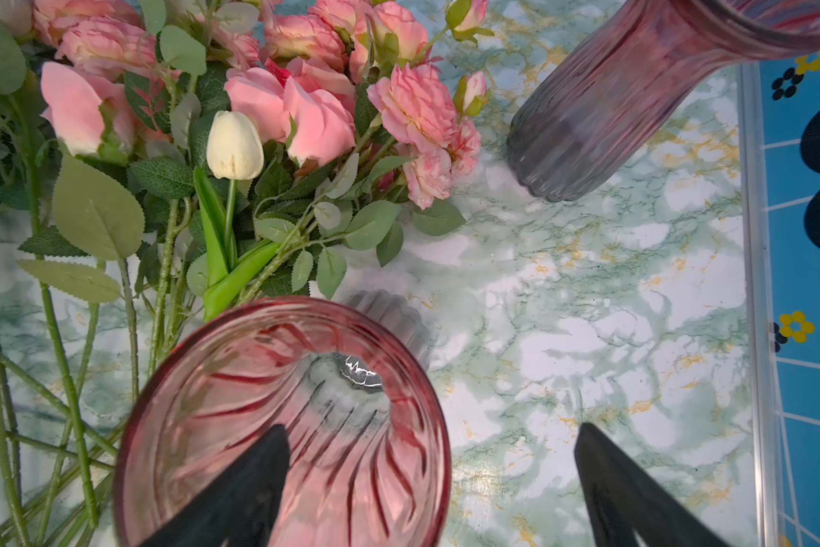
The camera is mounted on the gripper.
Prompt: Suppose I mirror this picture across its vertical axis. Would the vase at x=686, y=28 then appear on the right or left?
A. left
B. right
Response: A.

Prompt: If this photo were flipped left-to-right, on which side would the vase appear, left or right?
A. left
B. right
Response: A.

